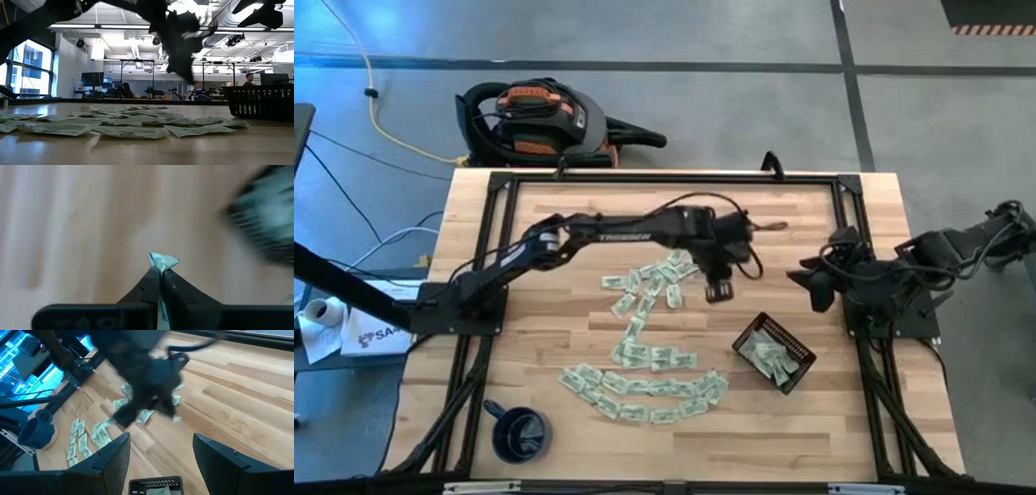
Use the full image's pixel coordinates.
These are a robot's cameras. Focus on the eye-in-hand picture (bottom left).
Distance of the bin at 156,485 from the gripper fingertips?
Close to 243 millimeters.
